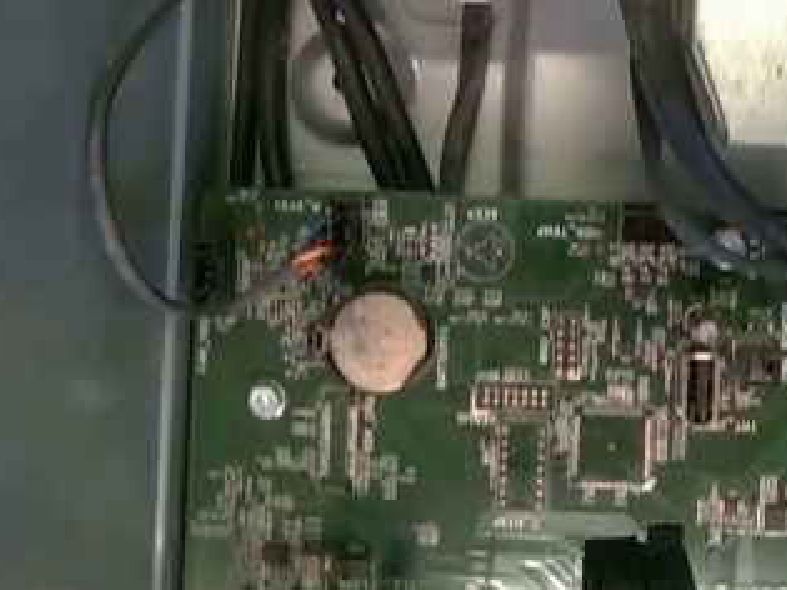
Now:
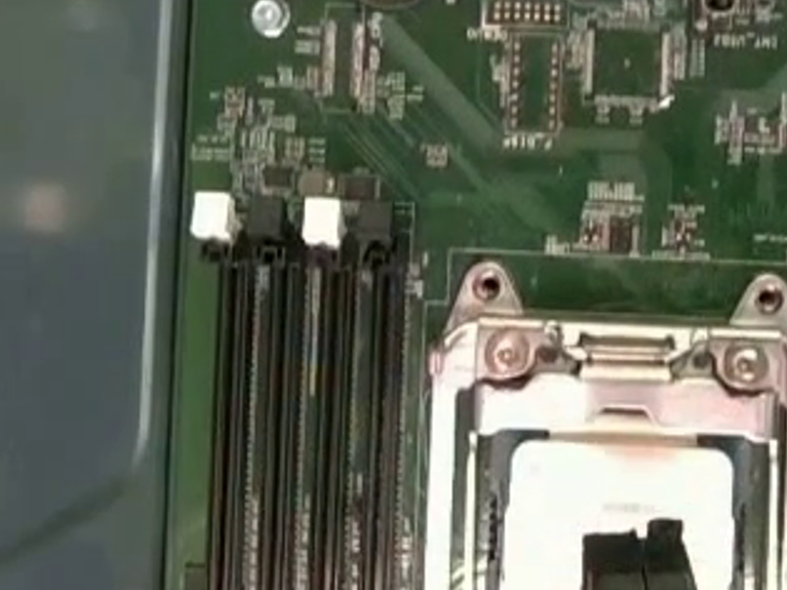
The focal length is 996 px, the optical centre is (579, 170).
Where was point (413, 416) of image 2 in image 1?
out of view
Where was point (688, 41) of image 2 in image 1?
[669, 425]
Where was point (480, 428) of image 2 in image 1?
out of view
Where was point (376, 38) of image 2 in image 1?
[369, 421]
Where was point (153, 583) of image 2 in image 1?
out of view
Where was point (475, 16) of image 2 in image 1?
[465, 401]
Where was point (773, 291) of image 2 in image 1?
out of view
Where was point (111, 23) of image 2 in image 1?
[114, 457]
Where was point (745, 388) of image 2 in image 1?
out of view
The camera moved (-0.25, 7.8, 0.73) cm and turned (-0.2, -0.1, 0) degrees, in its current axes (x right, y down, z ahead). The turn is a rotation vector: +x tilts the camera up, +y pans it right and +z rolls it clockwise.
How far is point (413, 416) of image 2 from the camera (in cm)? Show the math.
Same point in image 1: out of view, so can't triangulate
Depth by eye: about 19.6 cm
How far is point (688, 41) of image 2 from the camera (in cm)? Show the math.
Same point in image 1: (669, 425)
Lens distortion: small
Without the rotation = (669, 425) rotated by (0.2, 0.1, 0) degrees = (671, 421)
Shift in y = 421 - 41 = 380 px
Pixels from centre = 421 - 170 = 251 px
Depth = (focal length * move down - pixels from centre * move ahead) / shift = (996 * 7.8 - 251 * 0.73) / 380 = (7768.8 - 183.23) / 380 = 7585.57 / 380 = 20.0 cm
